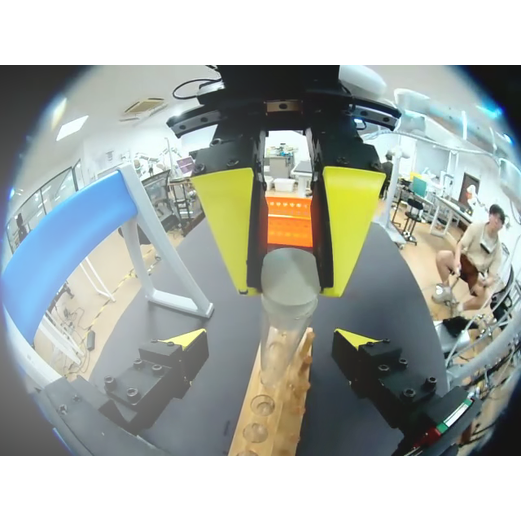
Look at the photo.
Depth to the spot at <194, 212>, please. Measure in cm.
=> 228.3 cm, roughly.
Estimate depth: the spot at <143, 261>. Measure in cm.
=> Depth: 25.3 cm.
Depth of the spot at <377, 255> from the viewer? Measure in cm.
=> It's 42.3 cm away.
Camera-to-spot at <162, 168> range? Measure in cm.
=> I'd say 192.4 cm.
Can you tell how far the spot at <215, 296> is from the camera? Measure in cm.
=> 32.6 cm or so.
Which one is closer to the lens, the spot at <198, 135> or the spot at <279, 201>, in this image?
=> The spot at <279, 201>.
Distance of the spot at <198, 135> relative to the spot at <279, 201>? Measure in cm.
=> Looks like 551.8 cm.
